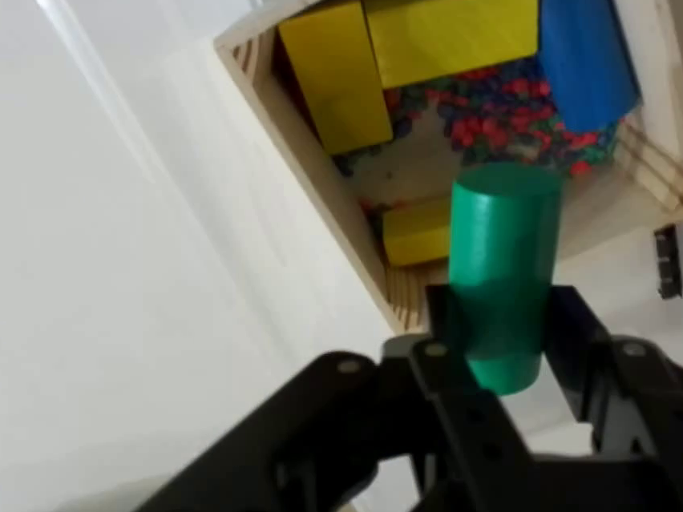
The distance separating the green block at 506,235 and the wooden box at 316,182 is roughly nine centimetres.
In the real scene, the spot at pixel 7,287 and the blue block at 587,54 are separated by twenty-eight centimetres, point to point.
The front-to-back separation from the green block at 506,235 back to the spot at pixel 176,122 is twelve centimetres.
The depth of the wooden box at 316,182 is twenty-two centimetres.
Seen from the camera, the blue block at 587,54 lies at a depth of twenty-one centimetres.
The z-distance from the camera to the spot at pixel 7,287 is thirty centimetres.
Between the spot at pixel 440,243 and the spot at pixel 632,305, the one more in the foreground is the spot at pixel 440,243.
